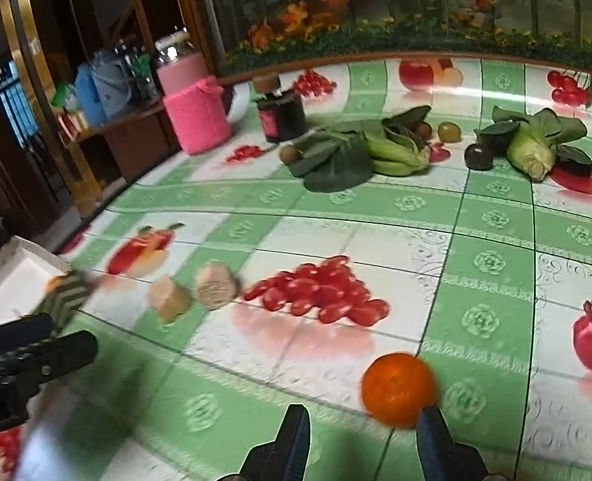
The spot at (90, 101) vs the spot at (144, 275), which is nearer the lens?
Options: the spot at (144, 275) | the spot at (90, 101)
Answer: the spot at (144, 275)
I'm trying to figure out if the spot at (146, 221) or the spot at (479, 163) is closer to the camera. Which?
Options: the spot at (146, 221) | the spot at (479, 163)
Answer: the spot at (479, 163)
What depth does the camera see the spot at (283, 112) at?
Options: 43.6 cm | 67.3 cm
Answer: 43.6 cm
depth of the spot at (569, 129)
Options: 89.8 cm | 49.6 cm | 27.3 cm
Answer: 27.3 cm
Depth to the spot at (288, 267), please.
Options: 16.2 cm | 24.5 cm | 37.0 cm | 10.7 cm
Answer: 24.5 cm
